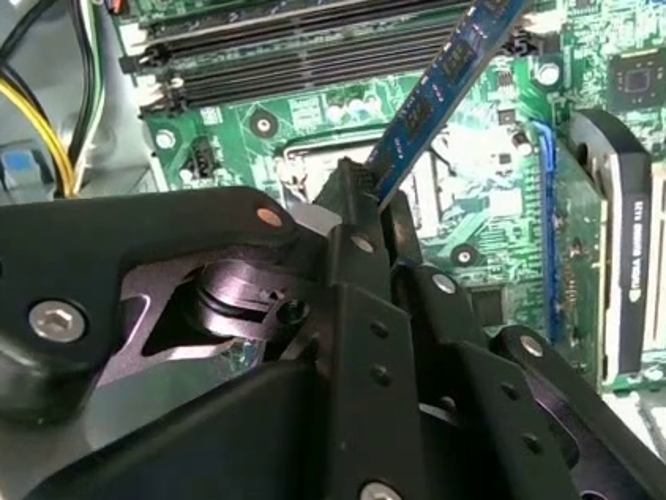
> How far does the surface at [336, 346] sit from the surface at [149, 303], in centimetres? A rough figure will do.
approx. 3 cm
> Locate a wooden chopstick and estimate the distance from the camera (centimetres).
not in the image
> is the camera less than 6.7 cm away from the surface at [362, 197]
no
